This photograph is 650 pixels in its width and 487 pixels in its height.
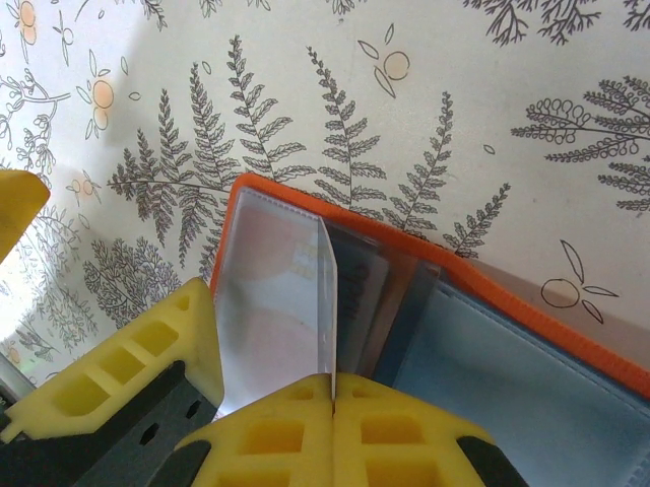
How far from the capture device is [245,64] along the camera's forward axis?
0.423 feet

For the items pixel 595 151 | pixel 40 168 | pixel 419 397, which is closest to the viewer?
pixel 595 151

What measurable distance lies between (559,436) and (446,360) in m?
0.033

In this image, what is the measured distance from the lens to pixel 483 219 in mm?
105

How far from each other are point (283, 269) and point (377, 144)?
5.3 centimetres

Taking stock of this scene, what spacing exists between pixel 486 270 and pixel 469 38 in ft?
0.196

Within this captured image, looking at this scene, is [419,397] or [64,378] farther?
[419,397]

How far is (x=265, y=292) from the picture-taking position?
14.4 cm

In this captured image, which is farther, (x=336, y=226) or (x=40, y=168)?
(x=40, y=168)

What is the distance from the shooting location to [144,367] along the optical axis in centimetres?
10.3

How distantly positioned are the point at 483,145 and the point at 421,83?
0.92 inches

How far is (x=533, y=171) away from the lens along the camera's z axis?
0.320ft

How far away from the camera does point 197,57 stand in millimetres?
137

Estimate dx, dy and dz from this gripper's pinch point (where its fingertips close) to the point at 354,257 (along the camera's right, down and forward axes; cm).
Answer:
(0.7, -3.1, 2.8)

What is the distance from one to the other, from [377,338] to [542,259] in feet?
0.170

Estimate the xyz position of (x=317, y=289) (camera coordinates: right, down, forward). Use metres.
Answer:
(-0.004, 0.015, 0.131)

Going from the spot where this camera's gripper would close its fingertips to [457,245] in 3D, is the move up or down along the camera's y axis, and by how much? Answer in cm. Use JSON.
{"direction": "up", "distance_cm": 3.5}

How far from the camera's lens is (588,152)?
0.300 feet

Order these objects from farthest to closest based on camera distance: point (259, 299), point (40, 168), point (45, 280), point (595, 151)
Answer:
point (45, 280) > point (40, 168) > point (259, 299) > point (595, 151)

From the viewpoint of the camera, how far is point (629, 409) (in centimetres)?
9.5

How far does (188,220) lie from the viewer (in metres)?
0.156

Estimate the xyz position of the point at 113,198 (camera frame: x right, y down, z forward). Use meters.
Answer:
(-0.095, -0.020, 0.174)

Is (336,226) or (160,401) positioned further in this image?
(336,226)

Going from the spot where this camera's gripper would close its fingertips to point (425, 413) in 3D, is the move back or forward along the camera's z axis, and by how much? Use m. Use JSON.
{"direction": "back", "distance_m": 0.023}

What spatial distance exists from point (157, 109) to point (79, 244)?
0.088 metres

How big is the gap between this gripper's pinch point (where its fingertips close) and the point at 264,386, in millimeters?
69

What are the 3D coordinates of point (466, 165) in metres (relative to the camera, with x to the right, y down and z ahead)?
(0.037, -0.020, 0.104)
